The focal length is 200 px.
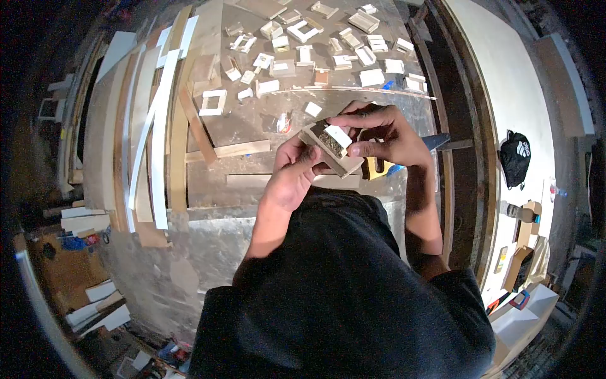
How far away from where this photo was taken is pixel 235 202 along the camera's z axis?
2.244ft

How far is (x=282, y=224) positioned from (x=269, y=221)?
0.028m

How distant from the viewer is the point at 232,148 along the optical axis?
0.674 metres

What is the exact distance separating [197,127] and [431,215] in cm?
76.2

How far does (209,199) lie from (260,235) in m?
0.475

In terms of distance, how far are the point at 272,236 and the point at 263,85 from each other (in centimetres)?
55.2

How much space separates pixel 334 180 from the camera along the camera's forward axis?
640 mm

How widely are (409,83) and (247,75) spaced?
0.607 meters

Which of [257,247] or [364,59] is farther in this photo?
[364,59]

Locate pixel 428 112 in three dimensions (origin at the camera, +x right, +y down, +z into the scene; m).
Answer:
(0.468, -0.295, 0.604)

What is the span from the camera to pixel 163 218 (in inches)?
26.10

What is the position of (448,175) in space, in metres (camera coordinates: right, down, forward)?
(0.989, -0.094, 1.107)

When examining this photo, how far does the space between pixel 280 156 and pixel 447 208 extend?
1.358 meters

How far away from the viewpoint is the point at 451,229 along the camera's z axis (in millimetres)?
1148

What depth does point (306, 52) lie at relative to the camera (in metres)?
0.607

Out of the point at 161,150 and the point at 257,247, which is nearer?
the point at 257,247

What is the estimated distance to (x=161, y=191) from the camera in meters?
0.644

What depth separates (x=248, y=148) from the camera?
2.214ft

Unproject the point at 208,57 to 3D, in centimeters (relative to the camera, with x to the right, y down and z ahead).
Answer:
(-42.7, -56.9, 62.4)

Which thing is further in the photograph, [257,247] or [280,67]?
[280,67]

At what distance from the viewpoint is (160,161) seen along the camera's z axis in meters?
0.627
